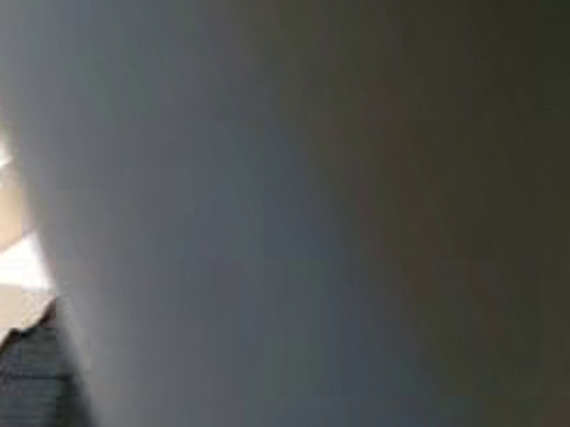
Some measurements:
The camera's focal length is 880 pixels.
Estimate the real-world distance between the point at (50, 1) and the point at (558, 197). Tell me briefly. About 0.03 m apart.
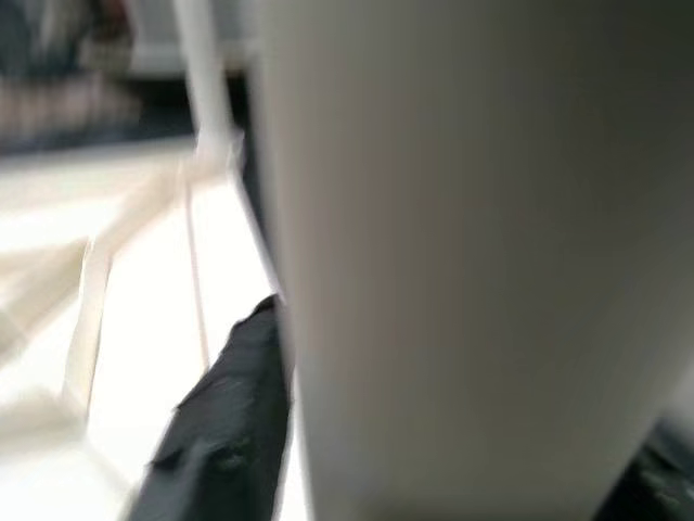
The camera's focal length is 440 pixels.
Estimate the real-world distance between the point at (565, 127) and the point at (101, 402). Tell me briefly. About 0.25 m apart.
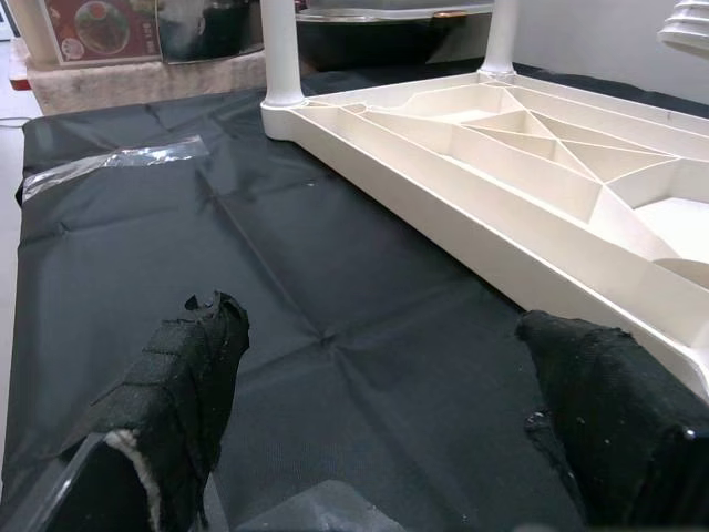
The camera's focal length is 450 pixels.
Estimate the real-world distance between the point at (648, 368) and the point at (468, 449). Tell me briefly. About 0.12 m apart.
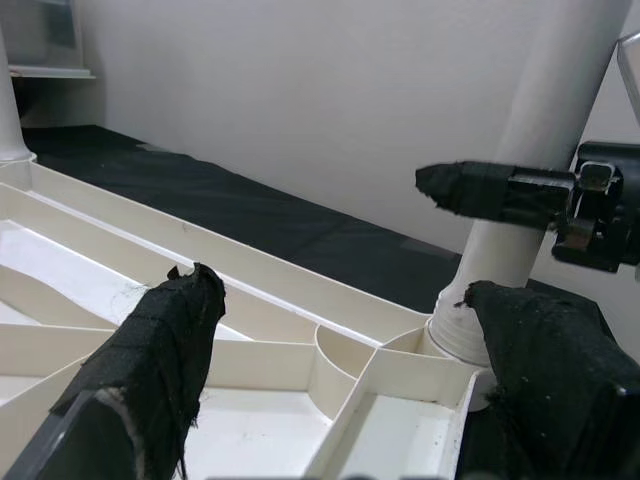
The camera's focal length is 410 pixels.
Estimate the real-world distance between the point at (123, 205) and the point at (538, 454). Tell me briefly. About 0.37 m apart.
